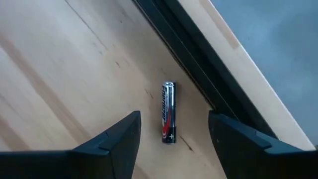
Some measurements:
* **max dimension of the single battery at (168, 113) (centimeters):** 4.3
